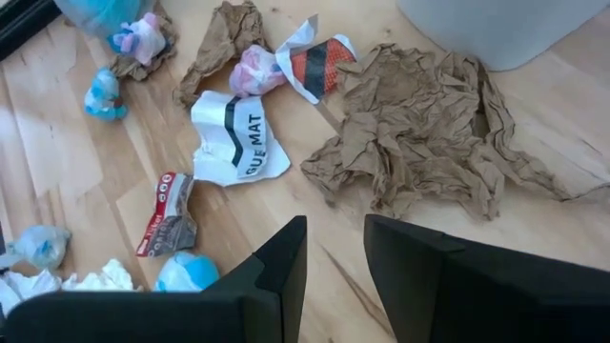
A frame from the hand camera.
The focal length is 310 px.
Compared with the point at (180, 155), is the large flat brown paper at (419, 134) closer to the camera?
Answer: Yes
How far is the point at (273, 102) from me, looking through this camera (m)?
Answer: The camera is 0.308 m from the point at (273, 102).
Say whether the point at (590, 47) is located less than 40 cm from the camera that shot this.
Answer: Yes
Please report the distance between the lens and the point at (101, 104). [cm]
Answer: Looks like 33.9 cm.
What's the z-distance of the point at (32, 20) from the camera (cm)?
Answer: Somewhere near 45.1 cm.
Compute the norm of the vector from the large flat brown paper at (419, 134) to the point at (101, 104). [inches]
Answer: It comes to 13.2 in.
